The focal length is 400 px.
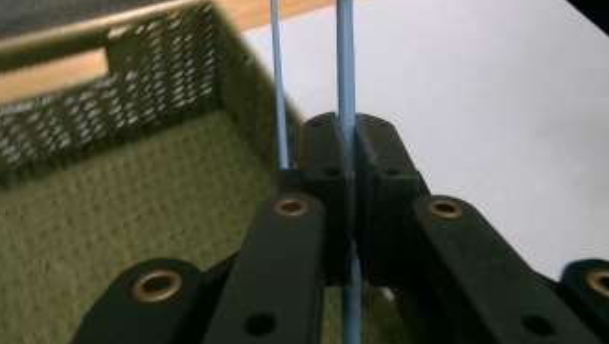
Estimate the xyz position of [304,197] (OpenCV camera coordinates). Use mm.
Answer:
(0, 5, 82)

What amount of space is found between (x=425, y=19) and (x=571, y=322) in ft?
1.849

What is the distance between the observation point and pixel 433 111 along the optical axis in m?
0.458

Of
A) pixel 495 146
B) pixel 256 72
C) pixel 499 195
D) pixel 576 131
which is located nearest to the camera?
pixel 256 72

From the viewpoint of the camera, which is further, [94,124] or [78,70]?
[78,70]

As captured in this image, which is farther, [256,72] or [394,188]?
[256,72]

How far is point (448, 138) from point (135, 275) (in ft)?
1.388

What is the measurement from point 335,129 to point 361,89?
35.7cm

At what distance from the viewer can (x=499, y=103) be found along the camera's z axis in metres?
0.486

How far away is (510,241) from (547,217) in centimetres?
6.1

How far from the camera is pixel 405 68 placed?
0.486m

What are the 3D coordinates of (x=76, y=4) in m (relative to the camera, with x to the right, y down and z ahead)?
(-0.727, -0.534, 1.309)

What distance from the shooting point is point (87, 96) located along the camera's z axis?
320 mm

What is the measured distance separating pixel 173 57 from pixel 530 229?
0.379 meters

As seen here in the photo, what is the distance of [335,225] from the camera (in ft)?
0.294

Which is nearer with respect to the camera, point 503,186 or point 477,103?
point 503,186

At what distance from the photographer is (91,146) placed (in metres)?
0.352

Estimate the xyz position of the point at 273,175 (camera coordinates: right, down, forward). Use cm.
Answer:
(-2.8, 0.4, 36.6)

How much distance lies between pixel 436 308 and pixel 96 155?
0.348 m

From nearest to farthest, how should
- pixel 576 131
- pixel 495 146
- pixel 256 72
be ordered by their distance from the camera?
pixel 256 72
pixel 495 146
pixel 576 131

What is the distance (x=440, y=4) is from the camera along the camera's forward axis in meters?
0.573

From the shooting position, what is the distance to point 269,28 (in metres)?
0.480

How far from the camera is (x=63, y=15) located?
1273 millimetres
